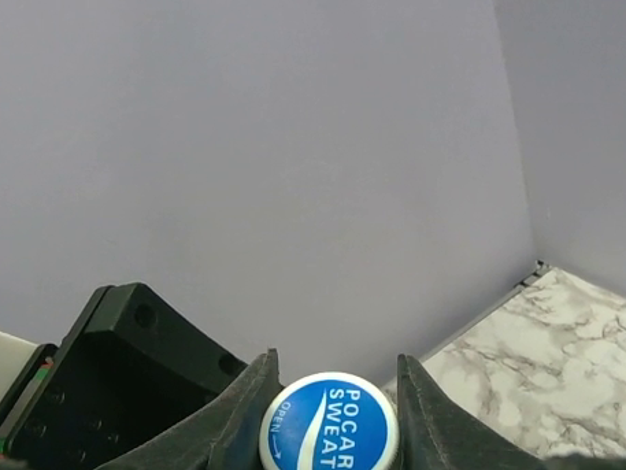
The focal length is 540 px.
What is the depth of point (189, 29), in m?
0.518
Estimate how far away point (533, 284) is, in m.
0.889
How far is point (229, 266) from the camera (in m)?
0.642
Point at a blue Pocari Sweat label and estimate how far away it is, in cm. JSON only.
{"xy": [328, 430], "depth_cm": 11.1}
